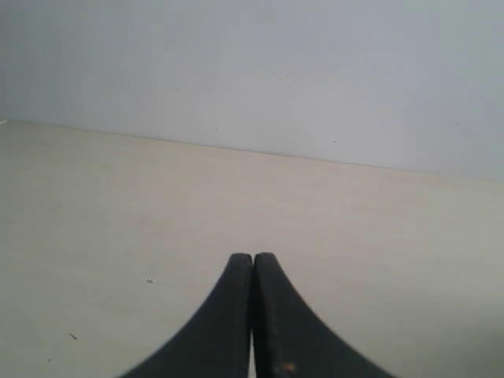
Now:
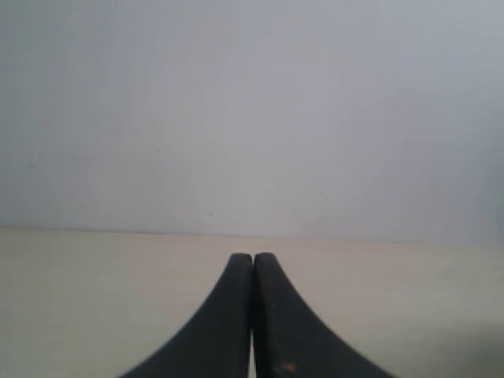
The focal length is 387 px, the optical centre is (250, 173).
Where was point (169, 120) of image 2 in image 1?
[303, 45]
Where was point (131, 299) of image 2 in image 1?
[265, 216]
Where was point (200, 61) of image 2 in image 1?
out of view
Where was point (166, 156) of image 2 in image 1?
[297, 81]
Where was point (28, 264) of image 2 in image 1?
[181, 173]
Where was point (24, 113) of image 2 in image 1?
[171, 37]
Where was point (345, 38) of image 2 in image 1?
out of view
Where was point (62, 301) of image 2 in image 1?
[211, 210]
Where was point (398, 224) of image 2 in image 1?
out of view
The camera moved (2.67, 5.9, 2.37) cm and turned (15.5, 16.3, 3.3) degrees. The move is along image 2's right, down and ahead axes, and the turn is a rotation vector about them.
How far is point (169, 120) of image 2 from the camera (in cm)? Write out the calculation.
Same point in image 1: (303, 45)
Lens distortion: small
Without the rotation = (303, 45) rotated by (-15.5, -16.3, -3.3) degrees = (187, 155)
Shift in y = 155 - 120 = 35 px
Pixels from centre = 155 - 173 = -18 px
Depth = (focal length * move down - pixels from centre * move ahead) / shift = (387 * 5.9 - (-18) * 2.37) / 35 = (2283.3 - (-42.66)) / 35 = 2325.96 / 35 = 66.5 cm
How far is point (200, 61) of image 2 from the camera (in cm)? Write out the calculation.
Same point in image 1: out of view, so can't triangulate
Depth ~ 63.0 cm
